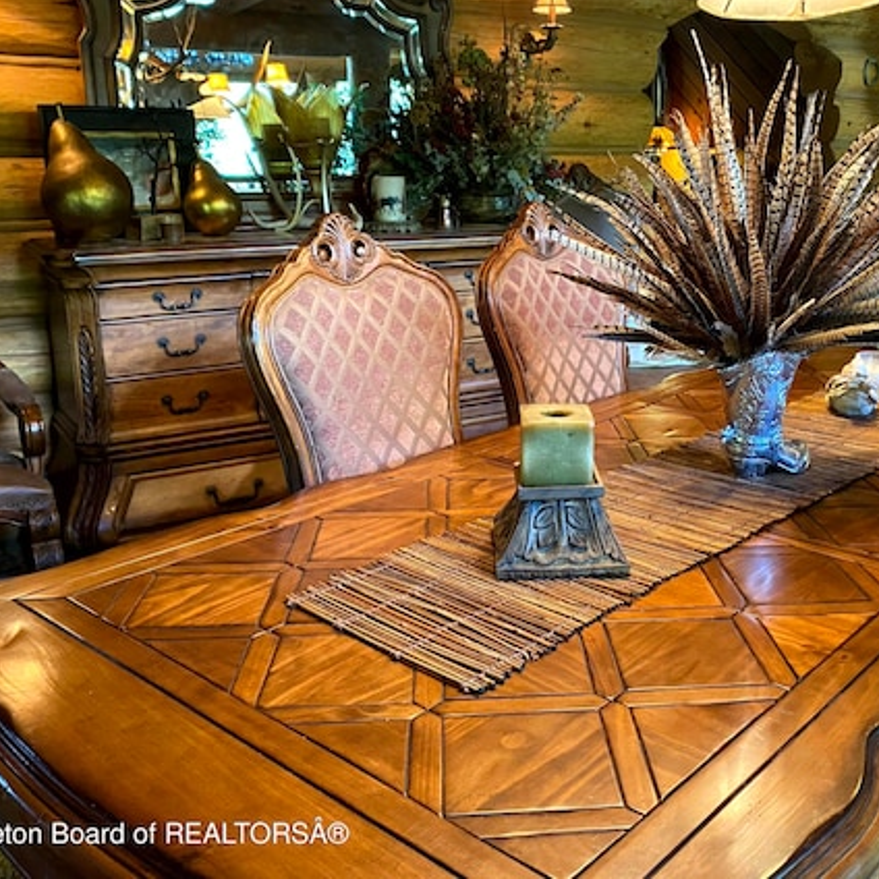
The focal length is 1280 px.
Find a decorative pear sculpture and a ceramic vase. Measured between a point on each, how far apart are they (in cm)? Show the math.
Decorative pear sculpture: pixel (83, 189), depth ≈ 316.8 cm
Ceramic vase: pixel (761, 415), depth ≈ 201.9 cm
Offset across the image ≈ 157.5 cm
Depth offset = 316.8 − 201.9 = 114.9 cm
Straight-line distance = √(offset across the image² + depth offset²) = √(157.5² + 114.9²) = 195.0 cm
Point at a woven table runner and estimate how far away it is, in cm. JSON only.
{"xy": [649, 529], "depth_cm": 180.5}
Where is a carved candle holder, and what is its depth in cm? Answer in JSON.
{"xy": [556, 535], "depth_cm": 165.2}
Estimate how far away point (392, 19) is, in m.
4.073
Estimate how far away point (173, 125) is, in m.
3.531
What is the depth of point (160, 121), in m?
3.511
